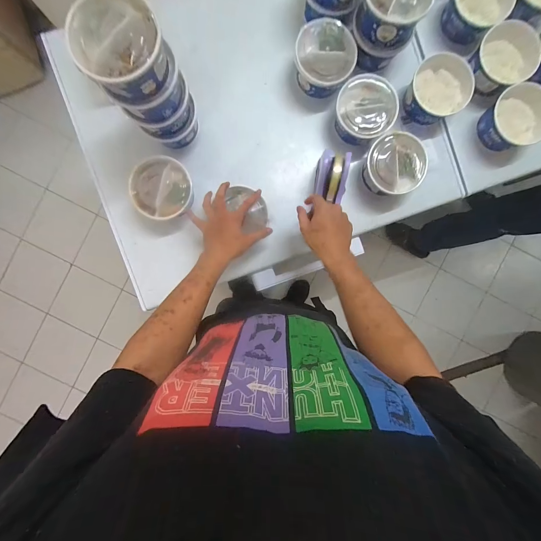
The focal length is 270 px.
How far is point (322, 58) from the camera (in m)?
0.542
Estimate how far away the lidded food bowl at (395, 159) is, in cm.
59.3
